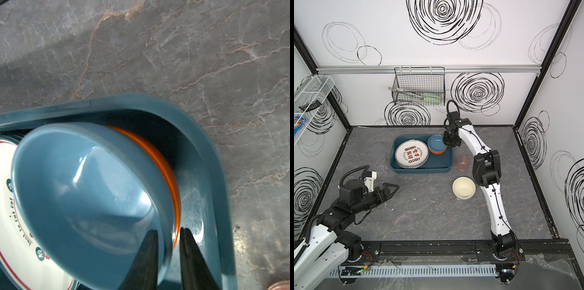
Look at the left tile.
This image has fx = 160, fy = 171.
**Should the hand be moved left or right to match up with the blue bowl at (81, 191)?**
left

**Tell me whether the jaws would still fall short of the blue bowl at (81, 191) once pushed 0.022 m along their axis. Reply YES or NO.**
YES

